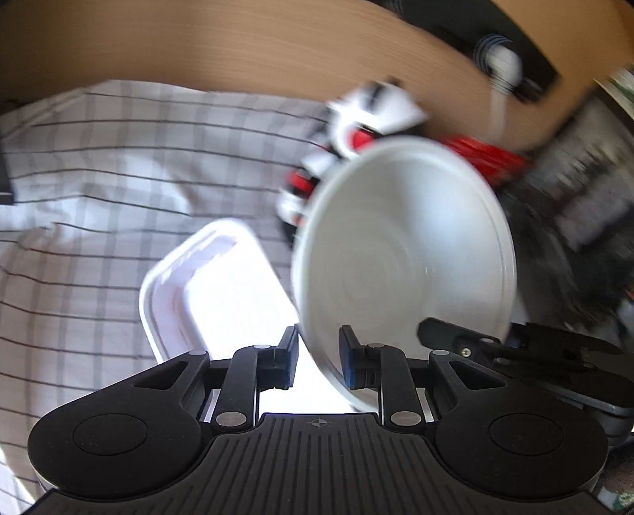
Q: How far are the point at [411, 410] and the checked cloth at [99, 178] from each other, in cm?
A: 37.9 centimetres
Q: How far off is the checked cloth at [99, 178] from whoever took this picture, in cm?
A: 27.4 centimetres
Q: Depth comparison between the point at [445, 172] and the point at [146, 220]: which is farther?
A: the point at [146, 220]
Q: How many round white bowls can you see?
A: I can see one round white bowl.
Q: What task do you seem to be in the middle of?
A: Moving a bowl
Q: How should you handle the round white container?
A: Grip its rim gently and keep it steady
